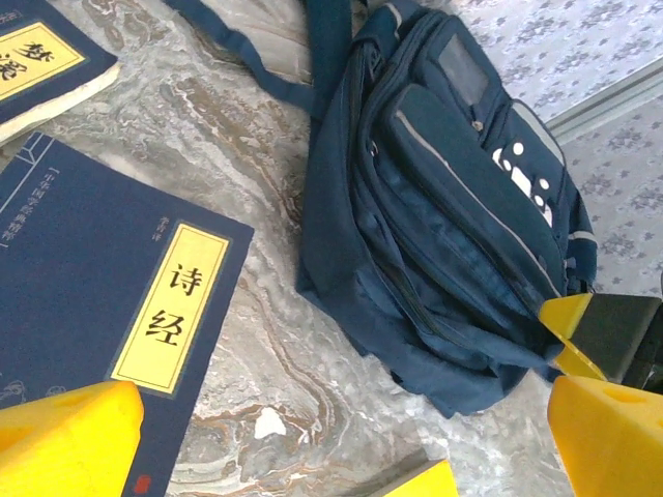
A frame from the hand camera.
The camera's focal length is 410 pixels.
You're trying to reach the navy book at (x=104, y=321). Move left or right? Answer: Left.
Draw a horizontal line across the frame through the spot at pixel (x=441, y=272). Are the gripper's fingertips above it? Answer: No.
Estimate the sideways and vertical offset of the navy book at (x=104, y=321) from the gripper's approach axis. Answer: Left by 11.7 centimeters, then down by 5.0 centimeters.
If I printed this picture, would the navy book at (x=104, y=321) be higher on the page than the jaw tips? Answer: Yes.
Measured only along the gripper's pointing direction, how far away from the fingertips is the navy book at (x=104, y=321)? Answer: 9.6 centimeters.
